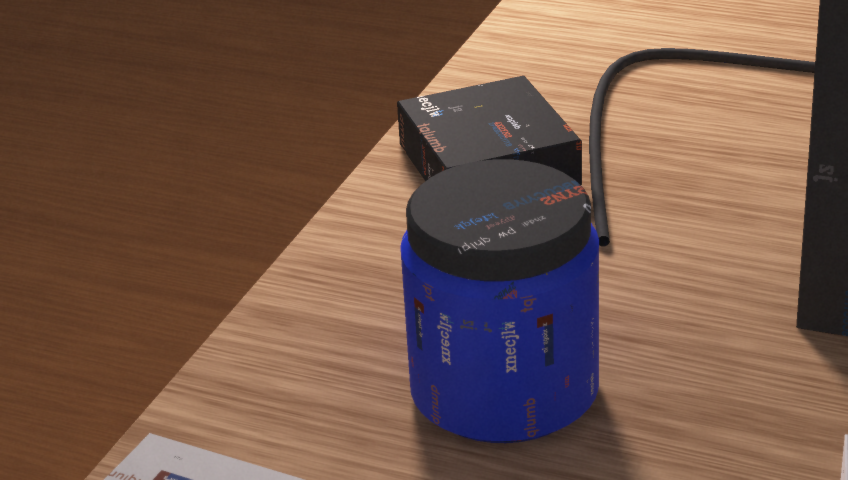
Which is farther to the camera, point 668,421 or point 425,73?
point 425,73

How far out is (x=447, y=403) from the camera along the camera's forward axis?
2.492 ft

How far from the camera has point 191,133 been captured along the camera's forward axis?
2737 millimetres

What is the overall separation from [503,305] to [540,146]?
0.22 m

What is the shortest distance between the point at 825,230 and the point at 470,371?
177mm

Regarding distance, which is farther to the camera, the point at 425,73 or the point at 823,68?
the point at 425,73

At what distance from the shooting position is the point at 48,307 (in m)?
2.35

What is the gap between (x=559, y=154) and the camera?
932mm

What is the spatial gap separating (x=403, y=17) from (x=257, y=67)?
28.8 centimetres

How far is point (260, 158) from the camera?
2660 millimetres

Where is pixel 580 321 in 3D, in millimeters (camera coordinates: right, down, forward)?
(65, 34, 745)

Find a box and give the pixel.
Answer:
(487, 128)

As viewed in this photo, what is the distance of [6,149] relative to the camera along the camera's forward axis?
2.73m

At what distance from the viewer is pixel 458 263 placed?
721 millimetres

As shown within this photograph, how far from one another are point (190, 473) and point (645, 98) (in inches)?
17.62

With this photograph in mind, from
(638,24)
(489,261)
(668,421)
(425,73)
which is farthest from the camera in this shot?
(425,73)

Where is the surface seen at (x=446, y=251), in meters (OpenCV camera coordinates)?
(0.009, 0.005, 0.721)

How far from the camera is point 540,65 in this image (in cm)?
106.8
